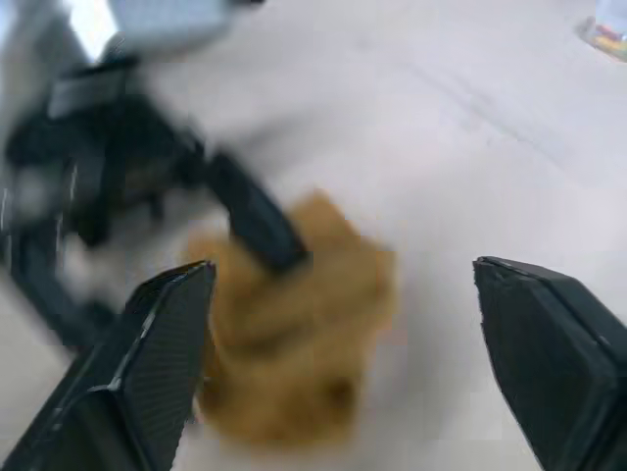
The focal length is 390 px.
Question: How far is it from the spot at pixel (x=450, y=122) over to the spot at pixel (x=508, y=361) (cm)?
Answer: 21.7 centimeters

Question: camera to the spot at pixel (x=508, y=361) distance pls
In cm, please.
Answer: 8.1 centimeters

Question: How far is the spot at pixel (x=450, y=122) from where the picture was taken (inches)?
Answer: 10.4 inches

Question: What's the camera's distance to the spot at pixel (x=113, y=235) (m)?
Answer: 0.170 meters

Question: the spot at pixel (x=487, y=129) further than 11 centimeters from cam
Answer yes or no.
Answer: yes

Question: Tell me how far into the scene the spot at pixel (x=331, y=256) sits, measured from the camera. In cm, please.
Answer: 15.7 centimeters

